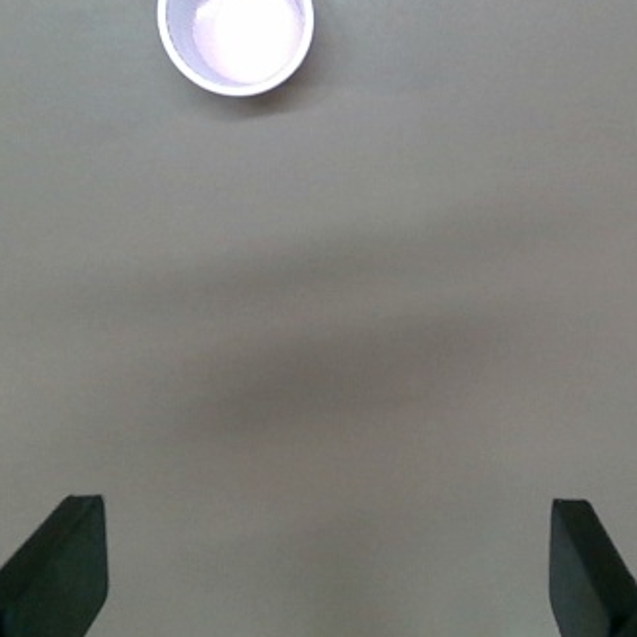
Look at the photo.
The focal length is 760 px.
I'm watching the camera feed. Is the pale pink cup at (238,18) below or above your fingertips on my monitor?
above
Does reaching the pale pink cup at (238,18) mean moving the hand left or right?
left
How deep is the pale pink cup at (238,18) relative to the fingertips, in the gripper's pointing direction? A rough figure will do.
around 0.38 m
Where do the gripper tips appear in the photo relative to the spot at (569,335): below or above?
below
